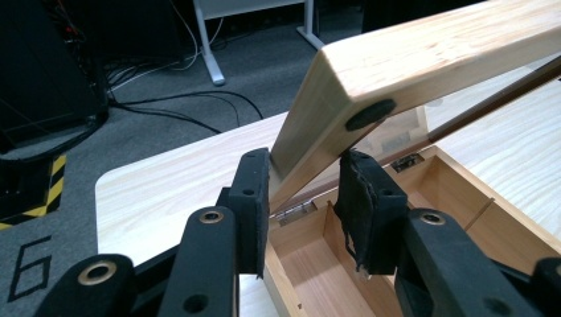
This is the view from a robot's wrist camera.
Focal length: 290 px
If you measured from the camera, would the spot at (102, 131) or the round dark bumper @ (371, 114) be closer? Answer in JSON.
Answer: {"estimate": "round dark bumper @ (371, 114)"}
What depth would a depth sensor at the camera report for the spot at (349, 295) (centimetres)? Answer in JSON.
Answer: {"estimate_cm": 28.4}
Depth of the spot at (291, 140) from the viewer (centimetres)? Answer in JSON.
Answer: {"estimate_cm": 9.3}
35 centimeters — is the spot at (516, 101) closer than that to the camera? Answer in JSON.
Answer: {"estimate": false}
